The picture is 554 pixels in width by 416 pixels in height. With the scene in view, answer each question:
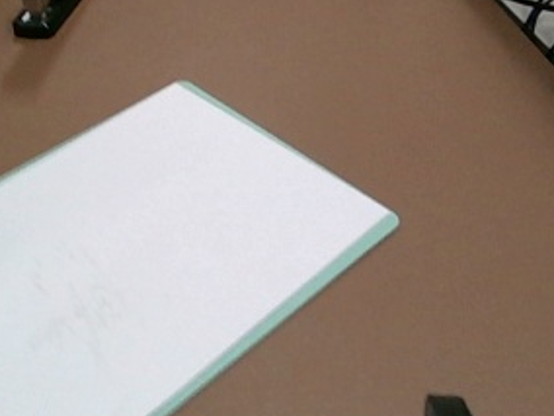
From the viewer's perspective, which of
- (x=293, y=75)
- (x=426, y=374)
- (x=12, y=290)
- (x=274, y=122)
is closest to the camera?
(x=426, y=374)

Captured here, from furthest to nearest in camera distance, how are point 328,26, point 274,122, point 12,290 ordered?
point 328,26, point 274,122, point 12,290

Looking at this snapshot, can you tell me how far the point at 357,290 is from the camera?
442 mm

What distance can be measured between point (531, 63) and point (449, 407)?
512 millimetres

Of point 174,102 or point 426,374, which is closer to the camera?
point 426,374

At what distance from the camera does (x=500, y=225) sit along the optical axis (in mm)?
476

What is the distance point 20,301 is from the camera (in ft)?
1.436

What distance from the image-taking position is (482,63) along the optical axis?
0.603 meters

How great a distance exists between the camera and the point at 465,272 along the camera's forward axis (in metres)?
0.449

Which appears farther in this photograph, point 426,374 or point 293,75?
point 293,75

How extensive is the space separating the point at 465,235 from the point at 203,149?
18.7 cm

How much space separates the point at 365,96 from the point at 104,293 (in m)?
0.253

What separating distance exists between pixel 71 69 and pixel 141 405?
323mm

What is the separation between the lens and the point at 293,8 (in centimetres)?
67.2

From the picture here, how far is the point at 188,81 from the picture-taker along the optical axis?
595 mm

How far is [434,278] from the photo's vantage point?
0.447 meters

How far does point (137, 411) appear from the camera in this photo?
0.388 meters

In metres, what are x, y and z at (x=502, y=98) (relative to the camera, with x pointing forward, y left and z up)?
(0.568, -0.170, 0.083)

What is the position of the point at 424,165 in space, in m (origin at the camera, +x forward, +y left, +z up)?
(0.518, -0.100, 0.030)

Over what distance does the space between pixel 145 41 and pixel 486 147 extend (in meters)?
0.298

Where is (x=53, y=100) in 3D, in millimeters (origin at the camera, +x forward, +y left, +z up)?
(580, 174, 84)

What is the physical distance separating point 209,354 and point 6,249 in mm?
153

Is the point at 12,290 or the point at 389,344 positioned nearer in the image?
the point at 389,344
